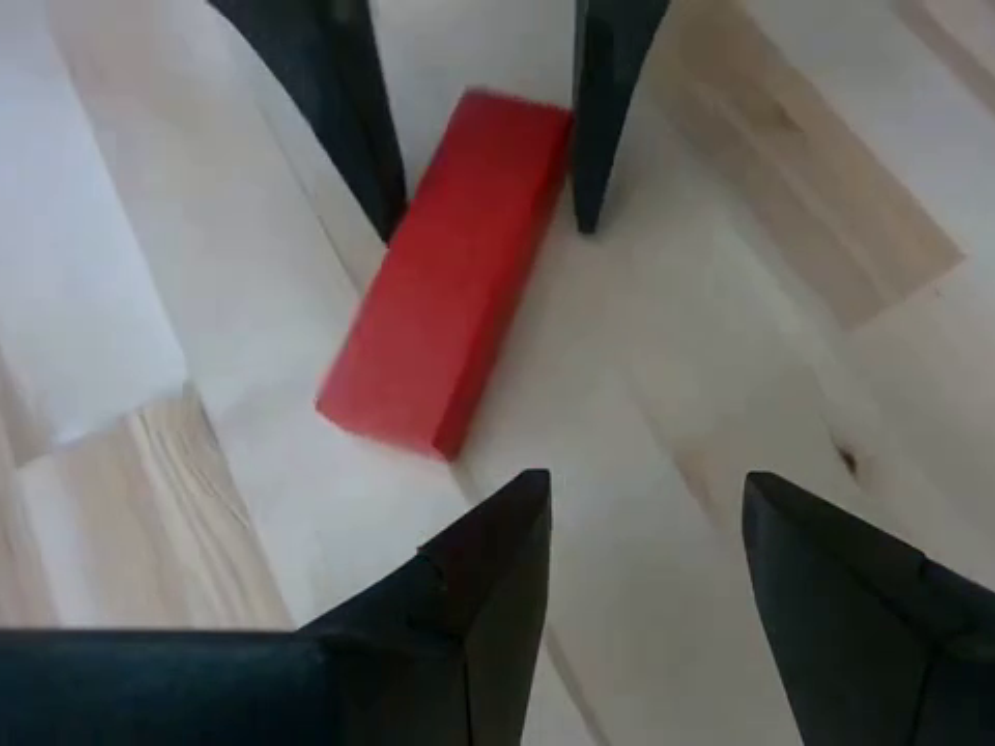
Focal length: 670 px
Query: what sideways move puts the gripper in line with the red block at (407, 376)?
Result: 4.9 cm left.
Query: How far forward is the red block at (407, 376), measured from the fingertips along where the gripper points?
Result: About 4.0 cm.
